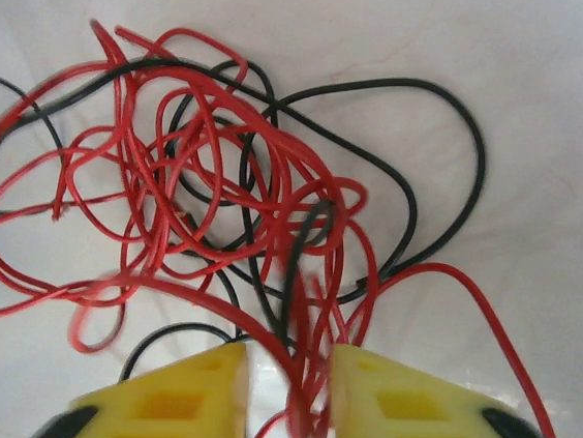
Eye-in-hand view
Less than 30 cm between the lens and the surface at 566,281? Yep
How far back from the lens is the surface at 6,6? The z-distance from the camera to the surface at 6,6 is 26.9 cm.
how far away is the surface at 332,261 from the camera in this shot From where the picture was taken, the surface at 332,261 is about 17.0 cm away.
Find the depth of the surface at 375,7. The distance between the lens and the surface at 375,7 is 16.0 cm.
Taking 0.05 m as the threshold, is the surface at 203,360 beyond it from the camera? Yep
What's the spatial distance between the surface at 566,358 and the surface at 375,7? Taking depth into account, the surface at 566,358 and the surface at 375,7 are 14.6 cm apart.
